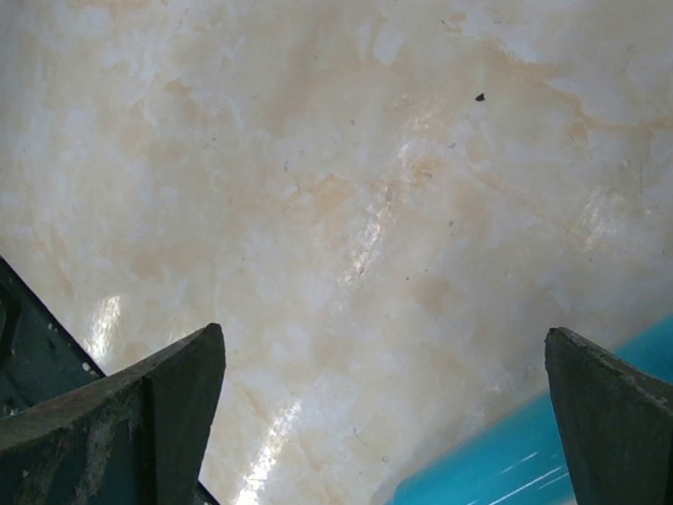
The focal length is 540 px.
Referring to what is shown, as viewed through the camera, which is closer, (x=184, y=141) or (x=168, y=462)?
(x=168, y=462)

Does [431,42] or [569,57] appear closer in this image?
[569,57]

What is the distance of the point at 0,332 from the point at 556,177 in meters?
0.39

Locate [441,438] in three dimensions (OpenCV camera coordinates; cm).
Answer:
(4.3, 7.6, 21.3)

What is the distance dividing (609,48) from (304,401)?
0.19m

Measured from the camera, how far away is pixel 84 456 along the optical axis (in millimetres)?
85

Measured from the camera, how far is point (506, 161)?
0.19m

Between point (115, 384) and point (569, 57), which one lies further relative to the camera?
point (569, 57)

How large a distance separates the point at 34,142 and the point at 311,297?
24.9 centimetres

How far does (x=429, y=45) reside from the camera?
0.687 feet

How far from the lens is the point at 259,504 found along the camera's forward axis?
27.6 centimetres

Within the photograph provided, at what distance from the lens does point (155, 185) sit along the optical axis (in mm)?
311

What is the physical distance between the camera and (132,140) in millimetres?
320

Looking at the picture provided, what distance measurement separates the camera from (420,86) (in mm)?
212

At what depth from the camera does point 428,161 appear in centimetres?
21.2

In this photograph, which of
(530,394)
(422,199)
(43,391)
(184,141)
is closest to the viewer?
(530,394)

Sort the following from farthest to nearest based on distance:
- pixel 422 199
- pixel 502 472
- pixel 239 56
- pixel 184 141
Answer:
pixel 184 141 → pixel 239 56 → pixel 422 199 → pixel 502 472

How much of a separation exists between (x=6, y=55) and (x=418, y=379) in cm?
36.6

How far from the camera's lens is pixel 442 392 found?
0.21m

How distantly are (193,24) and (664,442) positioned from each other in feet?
0.93

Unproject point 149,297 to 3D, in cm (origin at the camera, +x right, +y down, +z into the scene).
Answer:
(-10.5, 2.6, 31.9)

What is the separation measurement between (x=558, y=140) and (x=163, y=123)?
21.2 centimetres

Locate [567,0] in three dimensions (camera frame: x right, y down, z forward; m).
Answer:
(0.080, -0.087, 0.178)
